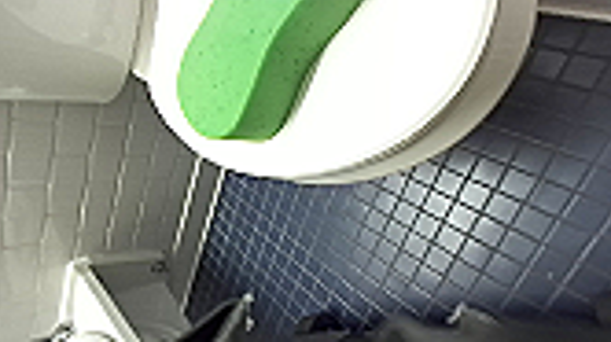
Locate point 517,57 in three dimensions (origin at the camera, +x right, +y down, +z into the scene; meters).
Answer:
(0.180, -0.097, 0.276)

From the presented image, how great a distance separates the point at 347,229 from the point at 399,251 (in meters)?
0.140

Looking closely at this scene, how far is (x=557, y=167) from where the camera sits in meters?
0.572

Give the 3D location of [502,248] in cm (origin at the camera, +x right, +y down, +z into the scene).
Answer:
(37.8, 14.9, 62.5)

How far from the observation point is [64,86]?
1.639 ft

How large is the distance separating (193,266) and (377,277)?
769 millimetres

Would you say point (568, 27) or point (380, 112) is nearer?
point (380, 112)

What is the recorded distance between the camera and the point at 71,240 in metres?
0.847

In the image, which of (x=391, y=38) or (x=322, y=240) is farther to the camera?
(x=322, y=240)

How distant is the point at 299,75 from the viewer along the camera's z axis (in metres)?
0.302

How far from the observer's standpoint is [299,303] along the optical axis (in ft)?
3.040

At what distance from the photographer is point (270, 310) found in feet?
3.261

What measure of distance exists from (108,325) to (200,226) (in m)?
0.460

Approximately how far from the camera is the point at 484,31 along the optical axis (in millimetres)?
232

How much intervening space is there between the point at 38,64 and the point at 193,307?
1.067m

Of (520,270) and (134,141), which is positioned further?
(134,141)

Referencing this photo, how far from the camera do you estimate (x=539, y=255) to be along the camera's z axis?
591 mm

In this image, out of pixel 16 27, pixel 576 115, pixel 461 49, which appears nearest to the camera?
pixel 461 49

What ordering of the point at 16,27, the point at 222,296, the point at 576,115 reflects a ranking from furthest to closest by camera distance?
the point at 222,296 → the point at 576,115 → the point at 16,27

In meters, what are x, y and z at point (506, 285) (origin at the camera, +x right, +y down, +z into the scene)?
(0.384, 0.219, 0.622)

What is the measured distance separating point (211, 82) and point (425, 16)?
0.193 metres

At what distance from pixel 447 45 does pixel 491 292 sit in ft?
1.890

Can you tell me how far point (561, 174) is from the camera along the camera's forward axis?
56.9cm
